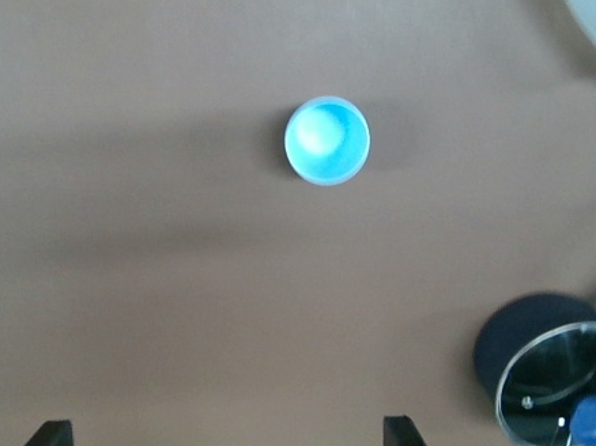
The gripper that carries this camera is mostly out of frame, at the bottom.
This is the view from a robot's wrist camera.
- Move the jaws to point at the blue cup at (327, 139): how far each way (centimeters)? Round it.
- right: 8 cm, up: 11 cm
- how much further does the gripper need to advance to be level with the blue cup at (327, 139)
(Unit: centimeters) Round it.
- 39 cm
